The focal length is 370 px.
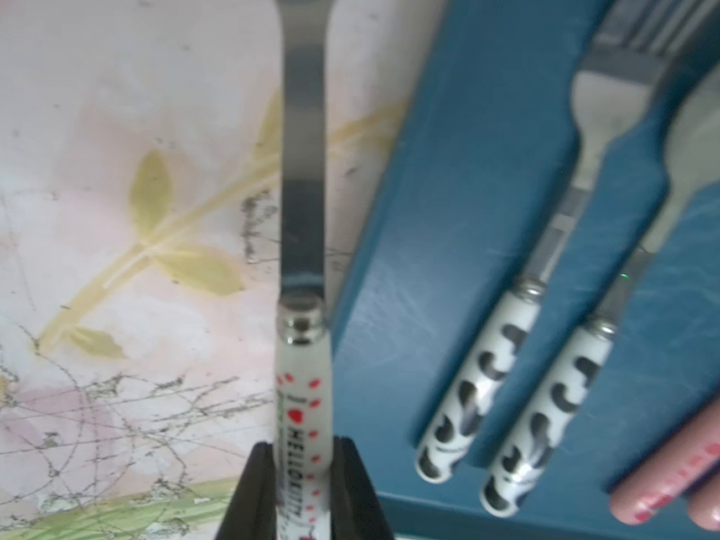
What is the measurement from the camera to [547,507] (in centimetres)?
19.9

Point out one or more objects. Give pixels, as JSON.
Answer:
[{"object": "white-handled spoon", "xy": [304, 186]}]

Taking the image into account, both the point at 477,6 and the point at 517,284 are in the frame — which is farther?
the point at 517,284

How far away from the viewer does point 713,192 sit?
0.127 metres

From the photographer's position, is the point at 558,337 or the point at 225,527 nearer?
the point at 225,527

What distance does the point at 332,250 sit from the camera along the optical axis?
4.83 inches

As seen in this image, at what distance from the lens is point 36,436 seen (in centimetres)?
13.8

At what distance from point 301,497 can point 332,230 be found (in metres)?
0.069

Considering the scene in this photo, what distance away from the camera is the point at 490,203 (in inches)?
4.65

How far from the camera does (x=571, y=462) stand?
182mm

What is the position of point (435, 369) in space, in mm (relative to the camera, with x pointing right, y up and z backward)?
(27, -34, -147)

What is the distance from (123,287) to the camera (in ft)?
0.377

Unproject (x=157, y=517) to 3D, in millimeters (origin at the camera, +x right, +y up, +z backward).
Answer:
(-99, -112, -173)

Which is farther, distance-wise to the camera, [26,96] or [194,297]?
[194,297]

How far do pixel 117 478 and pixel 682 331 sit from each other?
0.232 meters

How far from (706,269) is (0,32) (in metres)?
0.217

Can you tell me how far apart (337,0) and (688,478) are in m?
0.213

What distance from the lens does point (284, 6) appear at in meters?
0.089
